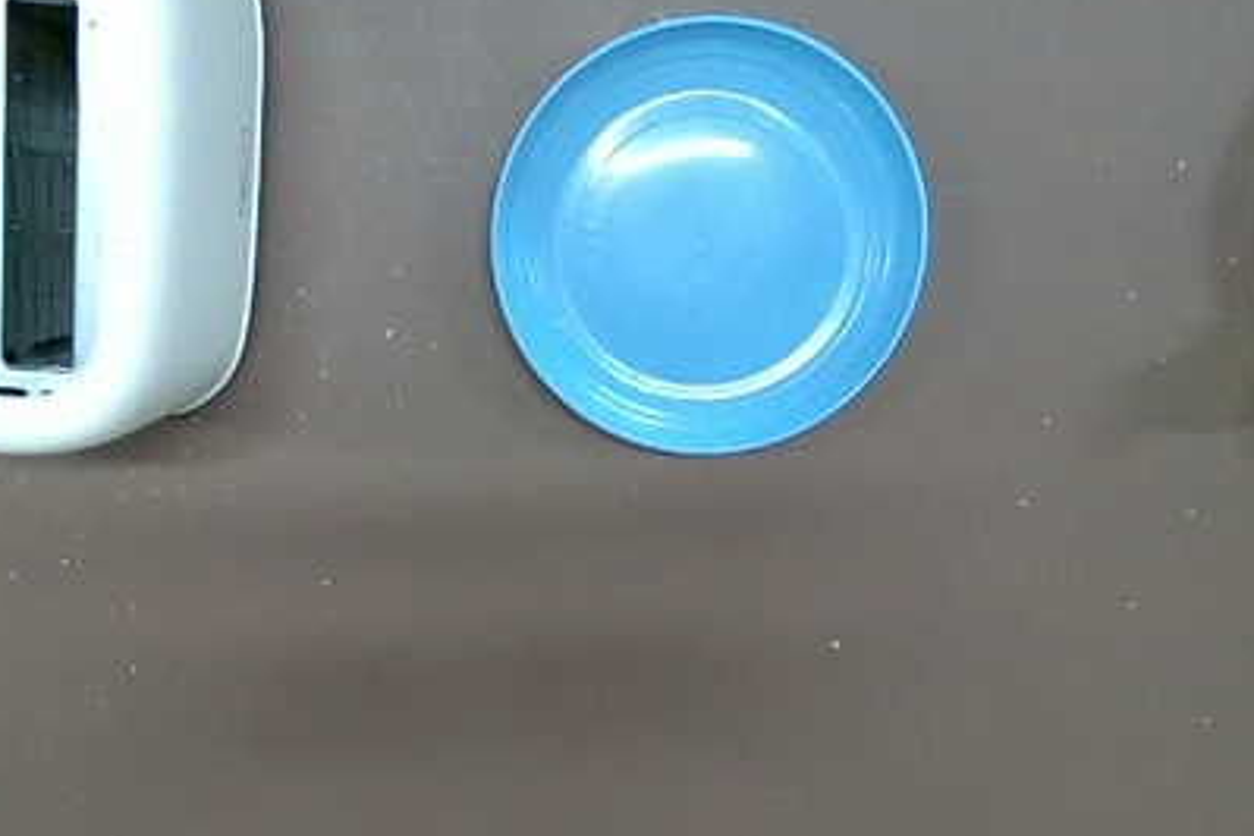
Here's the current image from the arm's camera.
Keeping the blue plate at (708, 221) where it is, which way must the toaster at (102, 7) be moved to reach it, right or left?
right
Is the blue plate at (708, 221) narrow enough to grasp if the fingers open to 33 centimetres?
yes
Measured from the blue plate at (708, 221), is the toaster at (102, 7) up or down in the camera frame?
up
